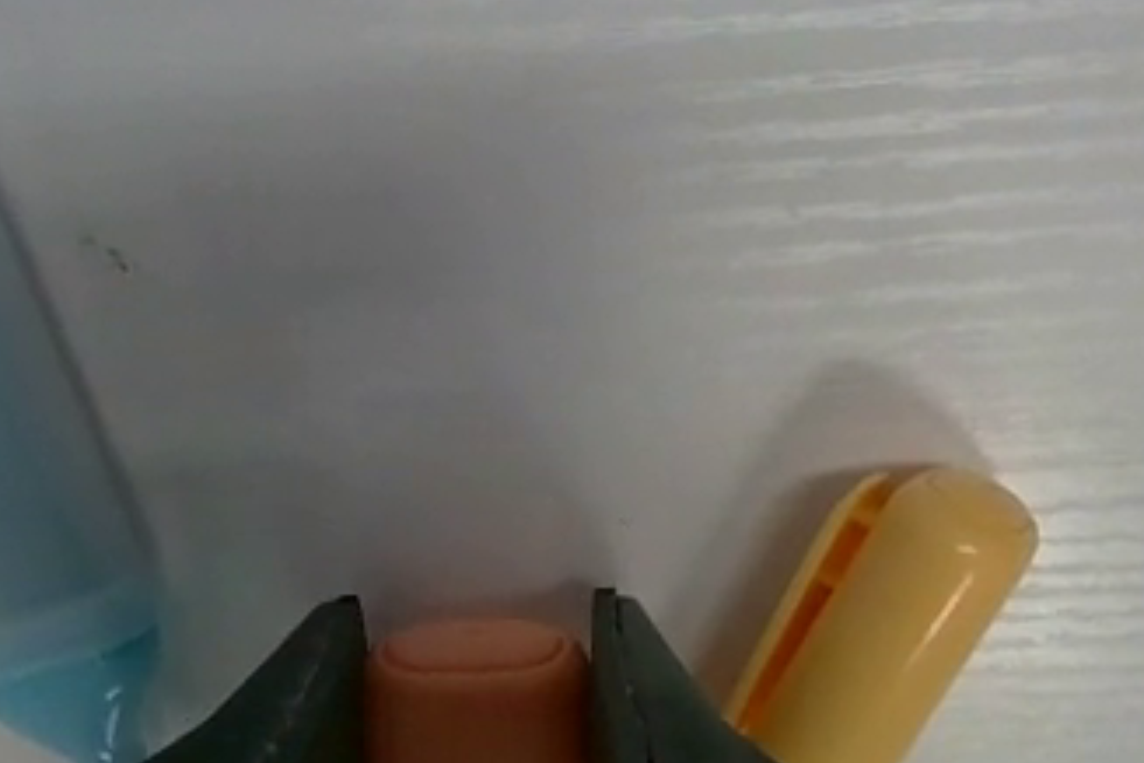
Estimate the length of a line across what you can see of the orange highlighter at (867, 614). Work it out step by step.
Real size ≈ 1.8 cm
Opposite edges: (802, 572), (958, 672)
Apparent size = √((958 − 802)² + (672 − 572)²) = 185 px
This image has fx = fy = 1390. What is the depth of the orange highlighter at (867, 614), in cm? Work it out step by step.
Distance = focal length × real size / apparent size = 1390 × 1.8 / 185 = 13.5 cm
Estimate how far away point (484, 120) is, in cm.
13.7
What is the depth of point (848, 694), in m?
0.14
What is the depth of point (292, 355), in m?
0.14
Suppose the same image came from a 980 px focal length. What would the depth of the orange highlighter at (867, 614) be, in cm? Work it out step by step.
Distance = focal length × real size / apparent size = 980 × 1.8 / 185 = 9.5 cm
